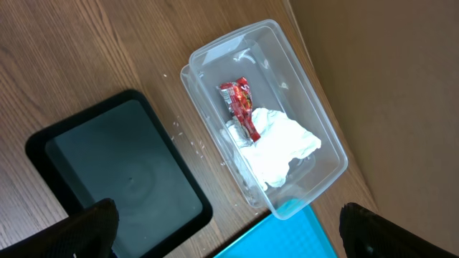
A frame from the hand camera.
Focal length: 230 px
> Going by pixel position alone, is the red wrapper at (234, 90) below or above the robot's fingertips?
Above.
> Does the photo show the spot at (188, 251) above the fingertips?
No.
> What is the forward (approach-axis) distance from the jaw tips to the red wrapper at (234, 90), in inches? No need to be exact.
15 inches.
